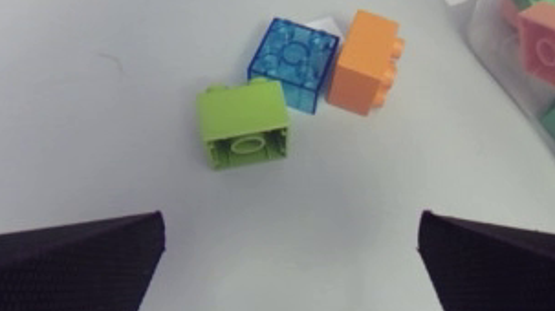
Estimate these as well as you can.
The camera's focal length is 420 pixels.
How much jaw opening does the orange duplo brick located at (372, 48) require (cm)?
2.2 cm

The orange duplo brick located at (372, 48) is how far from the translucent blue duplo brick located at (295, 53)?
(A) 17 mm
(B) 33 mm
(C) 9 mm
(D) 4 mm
B

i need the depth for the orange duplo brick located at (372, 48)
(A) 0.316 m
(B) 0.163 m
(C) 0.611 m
B

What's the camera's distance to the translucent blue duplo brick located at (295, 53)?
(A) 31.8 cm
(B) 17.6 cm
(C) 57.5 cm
B

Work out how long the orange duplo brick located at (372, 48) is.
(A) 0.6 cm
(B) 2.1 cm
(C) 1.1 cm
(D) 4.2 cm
D

